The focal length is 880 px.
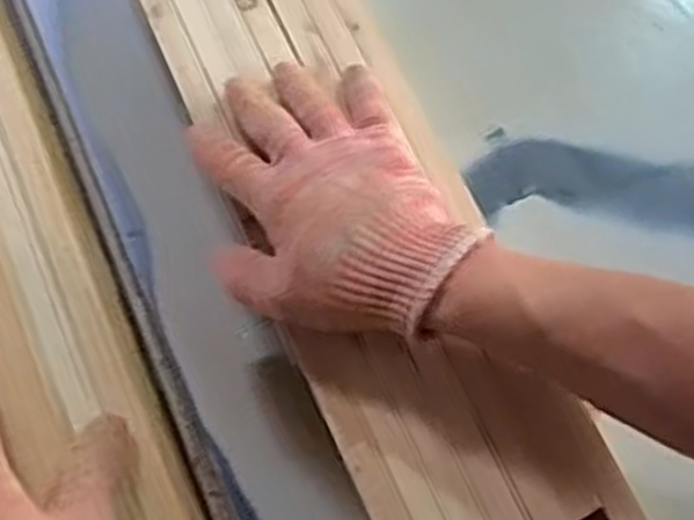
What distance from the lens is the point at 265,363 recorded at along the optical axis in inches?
21.67

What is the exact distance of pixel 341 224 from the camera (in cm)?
46.1

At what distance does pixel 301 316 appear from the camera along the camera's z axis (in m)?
0.47

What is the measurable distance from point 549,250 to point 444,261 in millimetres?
154

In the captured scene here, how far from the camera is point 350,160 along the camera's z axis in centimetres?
48.5

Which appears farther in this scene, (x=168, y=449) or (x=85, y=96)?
(x=85, y=96)

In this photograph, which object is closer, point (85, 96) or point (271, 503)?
point (271, 503)

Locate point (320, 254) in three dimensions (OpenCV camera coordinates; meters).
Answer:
(-0.013, -0.004, 0.462)

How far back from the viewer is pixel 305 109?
51.8cm

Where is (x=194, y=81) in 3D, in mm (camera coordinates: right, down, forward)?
(-93, -111, 550)

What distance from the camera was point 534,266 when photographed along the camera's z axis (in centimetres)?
43.9

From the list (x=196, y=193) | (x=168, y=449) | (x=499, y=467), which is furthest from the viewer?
(x=196, y=193)

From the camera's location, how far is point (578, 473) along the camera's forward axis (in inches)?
18.49

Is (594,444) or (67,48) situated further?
(67,48)

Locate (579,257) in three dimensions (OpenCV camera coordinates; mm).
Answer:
(155, -1, 576)

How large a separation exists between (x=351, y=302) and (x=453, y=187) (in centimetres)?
11.2

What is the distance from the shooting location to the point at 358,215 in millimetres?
462

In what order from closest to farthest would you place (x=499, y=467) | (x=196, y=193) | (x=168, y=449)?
(x=499, y=467)
(x=168, y=449)
(x=196, y=193)

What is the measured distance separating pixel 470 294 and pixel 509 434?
0.09 meters

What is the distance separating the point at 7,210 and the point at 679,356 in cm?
38.4

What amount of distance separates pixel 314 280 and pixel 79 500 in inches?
5.96

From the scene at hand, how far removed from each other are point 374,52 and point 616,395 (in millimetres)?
261

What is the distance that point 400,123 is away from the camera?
0.54 metres
